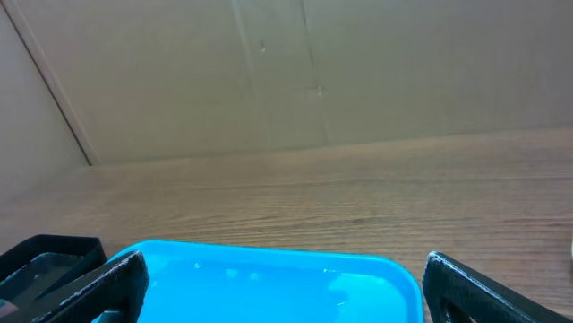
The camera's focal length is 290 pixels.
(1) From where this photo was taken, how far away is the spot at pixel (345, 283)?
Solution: Depth: 30.6 centimetres.
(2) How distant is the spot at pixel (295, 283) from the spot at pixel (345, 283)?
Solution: Approximately 5.4 centimetres.
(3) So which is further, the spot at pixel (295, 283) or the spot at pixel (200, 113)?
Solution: Farther: the spot at pixel (200, 113)
